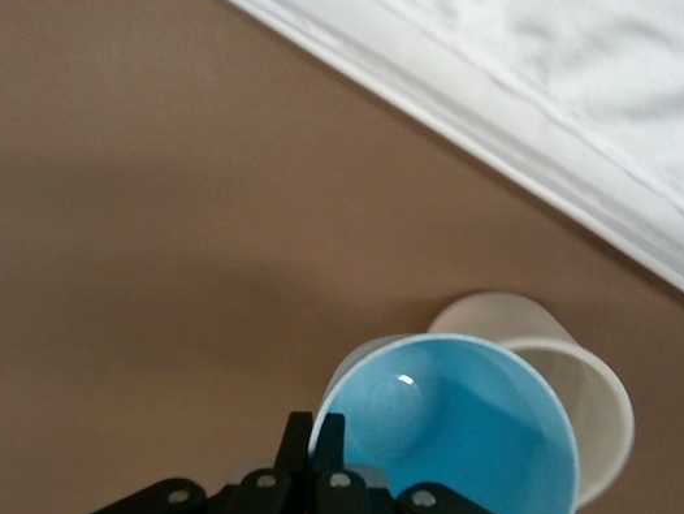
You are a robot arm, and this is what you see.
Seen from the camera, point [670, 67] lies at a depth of 258 millimeters.
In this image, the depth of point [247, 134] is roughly 289 millimeters.
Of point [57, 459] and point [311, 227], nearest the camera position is point [311, 227].
